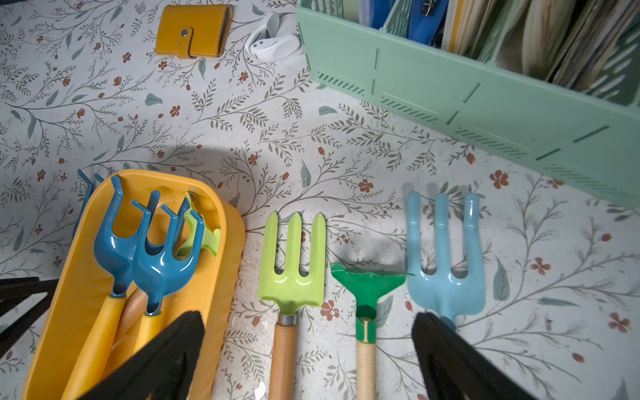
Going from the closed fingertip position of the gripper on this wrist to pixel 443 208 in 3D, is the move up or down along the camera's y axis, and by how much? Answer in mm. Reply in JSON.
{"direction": "up", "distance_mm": 40}

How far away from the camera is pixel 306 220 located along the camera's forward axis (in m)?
0.255

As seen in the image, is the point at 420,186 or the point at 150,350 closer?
the point at 150,350

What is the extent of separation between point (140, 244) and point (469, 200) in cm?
34.0

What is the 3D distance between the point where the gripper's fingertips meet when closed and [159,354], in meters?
0.054

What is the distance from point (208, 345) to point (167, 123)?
0.907ft

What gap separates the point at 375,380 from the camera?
0.697 feet

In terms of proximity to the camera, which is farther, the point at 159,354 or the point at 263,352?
the point at 263,352

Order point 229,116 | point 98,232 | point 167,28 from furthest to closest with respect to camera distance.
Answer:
point 167,28
point 229,116
point 98,232

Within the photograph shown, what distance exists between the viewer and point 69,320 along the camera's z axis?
23.3cm

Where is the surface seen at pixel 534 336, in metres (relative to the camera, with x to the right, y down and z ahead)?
(0.197, 0.115, 0.197)

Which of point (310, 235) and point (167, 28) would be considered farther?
point (167, 28)

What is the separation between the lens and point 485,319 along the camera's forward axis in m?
0.206

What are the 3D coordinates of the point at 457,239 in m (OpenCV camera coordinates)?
(0.146, 0.040, 0.223)

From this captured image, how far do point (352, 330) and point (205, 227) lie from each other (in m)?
0.185

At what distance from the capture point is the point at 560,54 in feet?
0.540

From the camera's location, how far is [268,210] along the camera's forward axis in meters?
0.266

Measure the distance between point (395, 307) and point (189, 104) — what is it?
354mm

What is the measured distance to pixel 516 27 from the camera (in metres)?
0.186

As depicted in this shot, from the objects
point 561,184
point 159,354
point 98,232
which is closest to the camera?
point 159,354

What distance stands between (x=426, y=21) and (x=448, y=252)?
243mm

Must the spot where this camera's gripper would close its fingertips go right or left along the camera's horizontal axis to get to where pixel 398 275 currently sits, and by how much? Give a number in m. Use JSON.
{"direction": "right", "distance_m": 0.081}

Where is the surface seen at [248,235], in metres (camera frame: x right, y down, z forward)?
(-0.073, 0.043, 0.265)

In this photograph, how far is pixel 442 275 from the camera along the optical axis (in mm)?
214

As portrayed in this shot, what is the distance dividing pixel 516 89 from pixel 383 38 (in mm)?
102

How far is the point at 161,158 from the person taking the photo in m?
0.310

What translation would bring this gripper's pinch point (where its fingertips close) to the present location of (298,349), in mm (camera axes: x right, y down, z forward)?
(-13, 96, 135)
